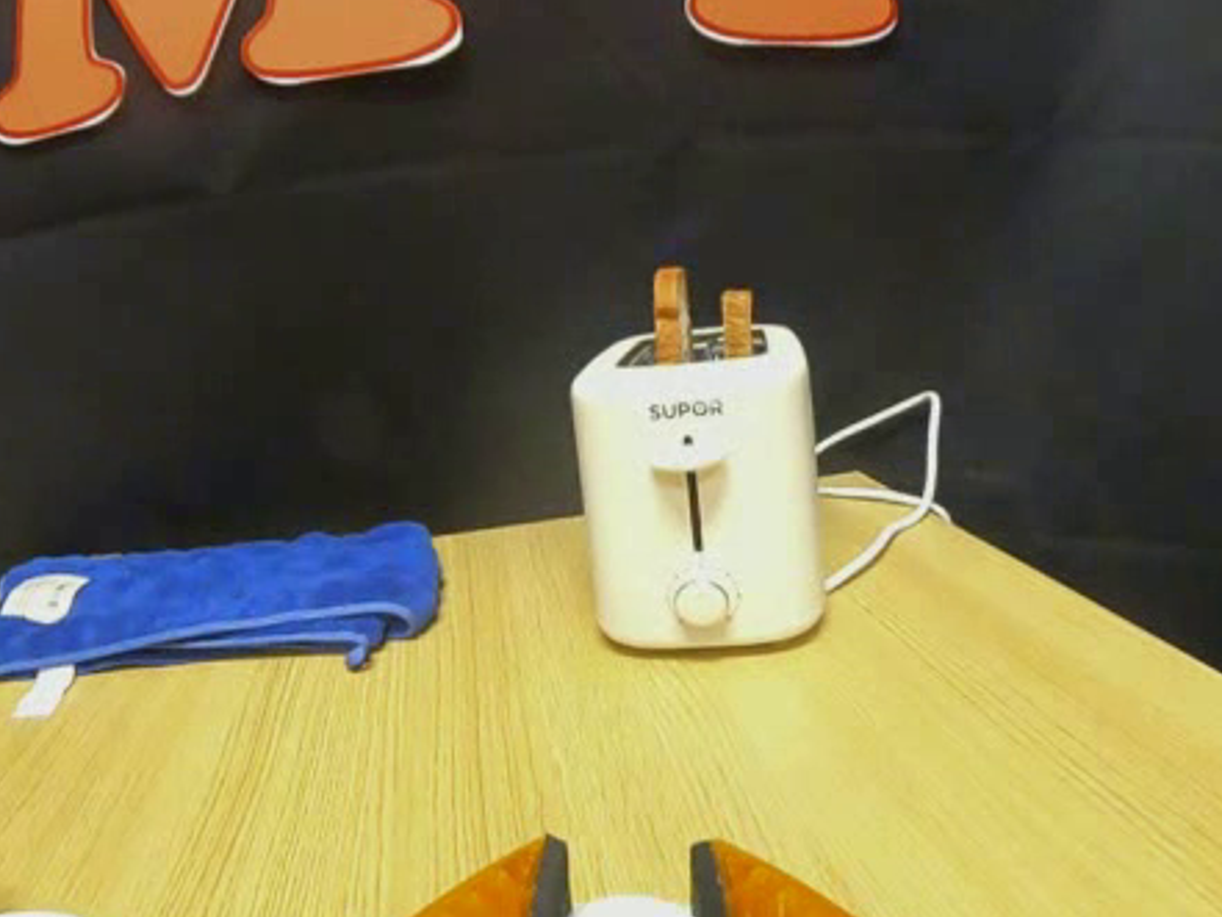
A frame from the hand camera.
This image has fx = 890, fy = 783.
> How wide does the hand have to open to take the white toaster?
~118 mm.
> How do the blue towel at (333, 594) and the white toaster compare, which is closer to the camera?
The white toaster.
